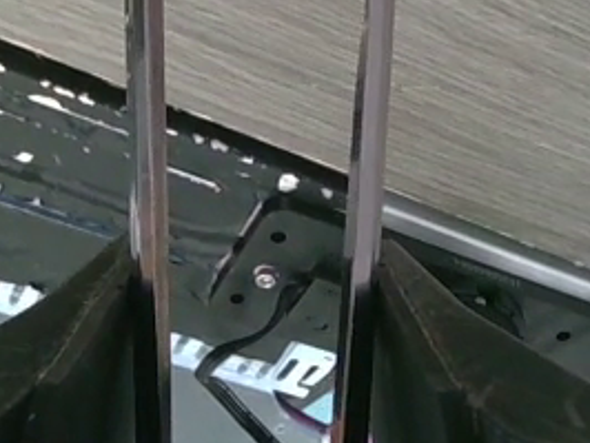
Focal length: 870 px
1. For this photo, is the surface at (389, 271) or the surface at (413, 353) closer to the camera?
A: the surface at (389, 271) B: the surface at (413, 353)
B
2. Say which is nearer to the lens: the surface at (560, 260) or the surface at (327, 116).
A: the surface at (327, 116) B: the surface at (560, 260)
A
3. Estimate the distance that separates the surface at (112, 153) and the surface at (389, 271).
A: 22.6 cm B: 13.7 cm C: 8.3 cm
A
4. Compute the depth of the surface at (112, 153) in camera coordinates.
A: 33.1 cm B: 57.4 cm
A
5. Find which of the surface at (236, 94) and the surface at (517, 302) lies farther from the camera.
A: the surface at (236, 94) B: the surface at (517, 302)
B
